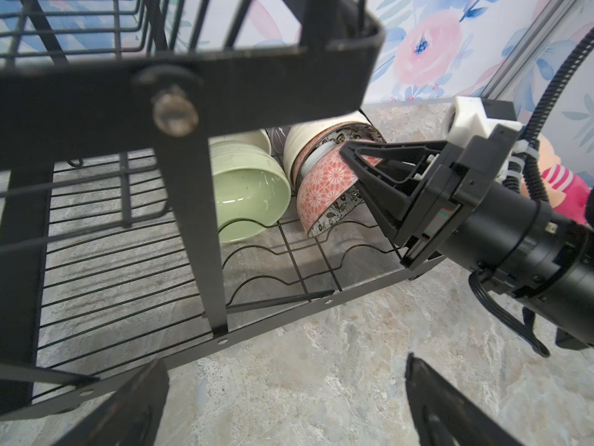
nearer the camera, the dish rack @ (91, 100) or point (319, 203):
dish rack @ (91, 100)
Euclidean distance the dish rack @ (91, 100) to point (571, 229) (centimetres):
22.7
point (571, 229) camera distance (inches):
6.0
